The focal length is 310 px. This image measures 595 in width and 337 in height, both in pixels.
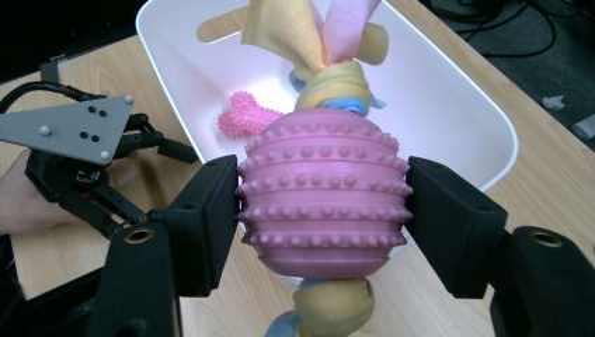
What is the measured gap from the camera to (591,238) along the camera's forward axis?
0.312 m

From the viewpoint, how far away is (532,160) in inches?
13.83

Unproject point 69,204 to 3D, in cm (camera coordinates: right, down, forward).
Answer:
(-17.9, 2.8, 23.9)

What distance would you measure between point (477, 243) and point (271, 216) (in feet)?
0.163

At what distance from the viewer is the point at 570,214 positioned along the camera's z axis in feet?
1.060

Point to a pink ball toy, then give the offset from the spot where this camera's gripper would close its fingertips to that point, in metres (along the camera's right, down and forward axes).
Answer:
(323,191), offset (-0.002, -0.001, -0.035)

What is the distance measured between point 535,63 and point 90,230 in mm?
1735

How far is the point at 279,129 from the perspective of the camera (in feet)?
0.278

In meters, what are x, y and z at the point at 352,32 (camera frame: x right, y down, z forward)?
(0.018, -0.044, 0.098)

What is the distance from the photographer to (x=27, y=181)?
0.255 m

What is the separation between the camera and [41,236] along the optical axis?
305 mm

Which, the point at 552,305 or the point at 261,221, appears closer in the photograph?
the point at 552,305

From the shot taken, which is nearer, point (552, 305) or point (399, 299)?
point (552, 305)

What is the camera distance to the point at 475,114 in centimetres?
21.6

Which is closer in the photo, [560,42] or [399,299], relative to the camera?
[399,299]

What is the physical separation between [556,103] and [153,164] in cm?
151.3

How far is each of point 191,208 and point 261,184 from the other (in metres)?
0.019

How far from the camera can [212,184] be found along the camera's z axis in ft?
0.266
